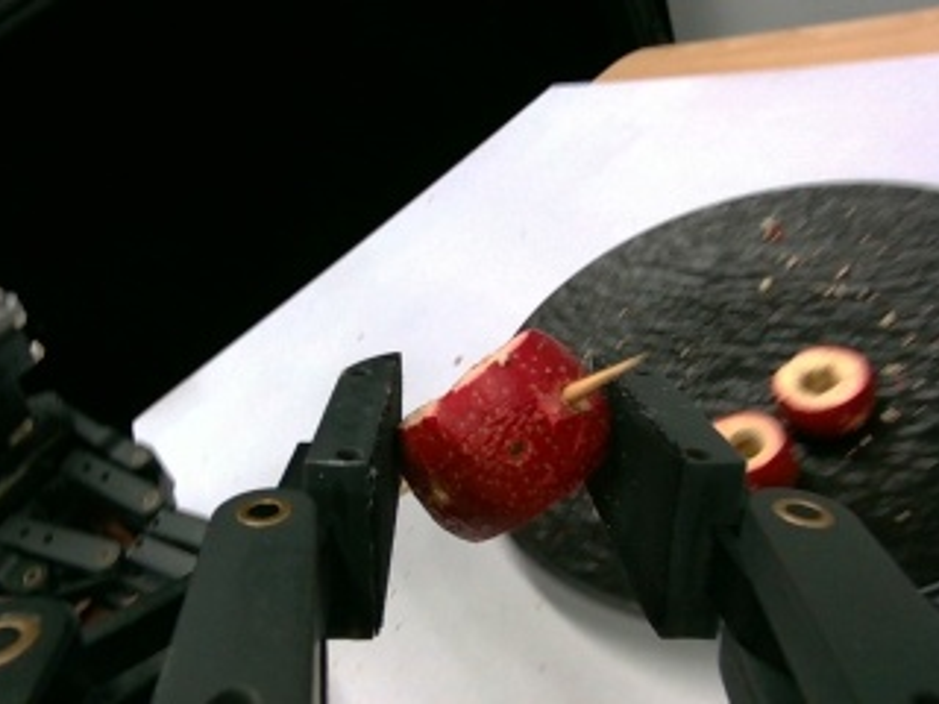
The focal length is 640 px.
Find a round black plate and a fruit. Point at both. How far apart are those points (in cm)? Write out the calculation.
Round black plate: pixel (905, 271), depth ≈ 23.1 cm
Fruit: pixel (823, 385), depth ≈ 20.6 cm
Difference across the image ≈ 6.0 cm
Depth difference = 23.1 - 20.6 = 2.5 cm
Straight-line distance = √(difference across the image² + depth difference²) = √(6.0² + 2.5²) = 6.5 cm
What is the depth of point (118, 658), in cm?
5.9
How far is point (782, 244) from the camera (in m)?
0.27
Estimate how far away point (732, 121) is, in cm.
40.0
